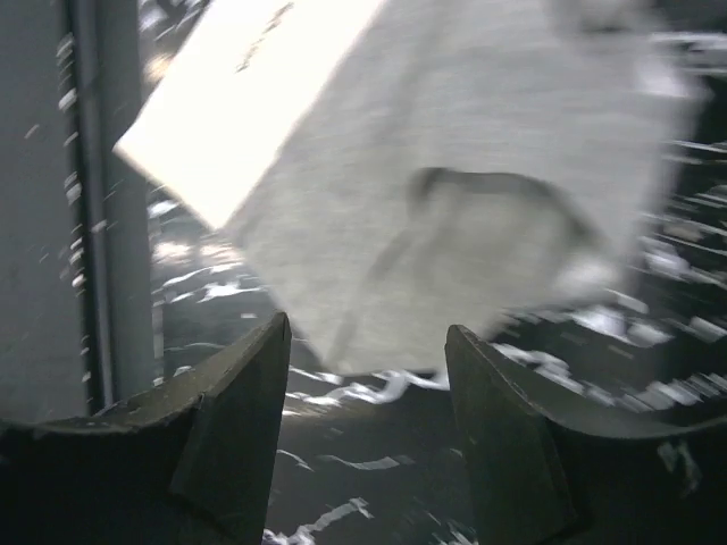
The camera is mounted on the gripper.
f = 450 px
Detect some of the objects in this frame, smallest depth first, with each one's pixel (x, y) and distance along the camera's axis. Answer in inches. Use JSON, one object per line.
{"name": "gray cloth", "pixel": [461, 85], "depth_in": 9.4}
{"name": "white paper", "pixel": [210, 130], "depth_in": 9.6}

